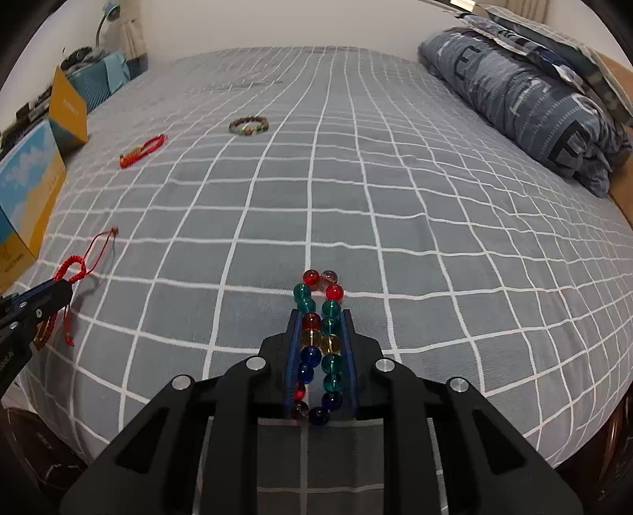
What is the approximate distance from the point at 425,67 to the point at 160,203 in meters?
1.19

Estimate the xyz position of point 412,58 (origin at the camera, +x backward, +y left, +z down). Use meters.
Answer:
(-0.810, -0.423, -0.946)

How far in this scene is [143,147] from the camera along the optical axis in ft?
0.81

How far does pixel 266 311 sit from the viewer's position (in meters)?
0.13

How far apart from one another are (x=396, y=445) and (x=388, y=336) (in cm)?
8.4

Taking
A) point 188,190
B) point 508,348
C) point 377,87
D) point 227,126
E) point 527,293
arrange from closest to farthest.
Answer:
point 508,348 < point 527,293 < point 188,190 < point 227,126 < point 377,87

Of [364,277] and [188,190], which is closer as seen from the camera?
[364,277]

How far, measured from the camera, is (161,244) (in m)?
0.15

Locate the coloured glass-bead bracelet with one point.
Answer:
(321, 340)

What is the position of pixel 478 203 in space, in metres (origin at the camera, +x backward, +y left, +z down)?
(-0.215, -0.163, -0.058)

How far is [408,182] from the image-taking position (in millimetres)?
219

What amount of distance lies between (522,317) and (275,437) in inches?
7.02

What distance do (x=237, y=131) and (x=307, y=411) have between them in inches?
12.08

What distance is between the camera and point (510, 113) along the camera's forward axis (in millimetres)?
410

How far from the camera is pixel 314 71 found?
624 millimetres

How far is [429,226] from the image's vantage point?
185 mm

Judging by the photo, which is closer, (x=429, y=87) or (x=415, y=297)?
(x=415, y=297)

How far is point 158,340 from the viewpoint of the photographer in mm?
107
